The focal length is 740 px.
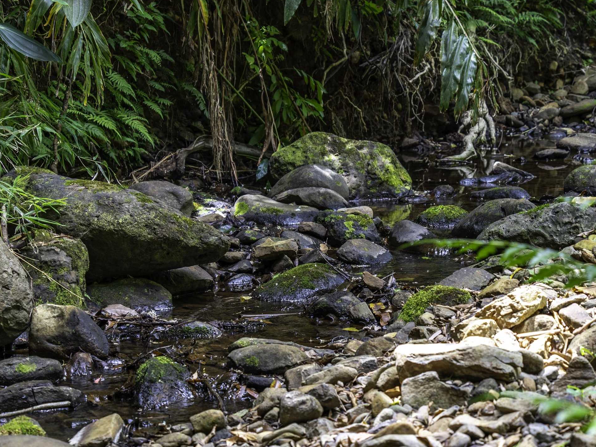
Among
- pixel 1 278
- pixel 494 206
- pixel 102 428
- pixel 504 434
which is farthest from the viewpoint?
pixel 494 206

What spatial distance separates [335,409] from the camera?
216cm

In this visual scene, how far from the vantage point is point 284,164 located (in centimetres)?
600

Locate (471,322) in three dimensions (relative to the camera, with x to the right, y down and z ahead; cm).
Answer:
(61, 35, 261)

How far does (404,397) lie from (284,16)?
3.45 metres

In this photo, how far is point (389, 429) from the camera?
173cm

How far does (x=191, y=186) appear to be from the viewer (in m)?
5.89

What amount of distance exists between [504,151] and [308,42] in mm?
2276

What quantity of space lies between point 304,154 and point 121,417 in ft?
12.6

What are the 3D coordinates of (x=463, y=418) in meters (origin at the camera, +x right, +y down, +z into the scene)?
(0.40, 0.47, 1.77)

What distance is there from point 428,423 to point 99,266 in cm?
226

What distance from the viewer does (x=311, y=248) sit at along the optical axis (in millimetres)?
4504

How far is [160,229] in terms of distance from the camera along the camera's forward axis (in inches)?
143

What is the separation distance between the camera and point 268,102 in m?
6.46

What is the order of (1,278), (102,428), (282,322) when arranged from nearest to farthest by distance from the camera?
(102,428) < (1,278) < (282,322)

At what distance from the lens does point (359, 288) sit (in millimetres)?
3745

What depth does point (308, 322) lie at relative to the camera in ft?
11.1

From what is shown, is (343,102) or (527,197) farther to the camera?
(343,102)

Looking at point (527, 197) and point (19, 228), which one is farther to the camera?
point (527, 197)

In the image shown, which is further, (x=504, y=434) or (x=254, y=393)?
(x=254, y=393)

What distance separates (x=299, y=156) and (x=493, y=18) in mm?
3145

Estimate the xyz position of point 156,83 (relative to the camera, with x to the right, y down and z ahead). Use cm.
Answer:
(-114, -112, 599)

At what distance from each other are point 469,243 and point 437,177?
5.50 meters
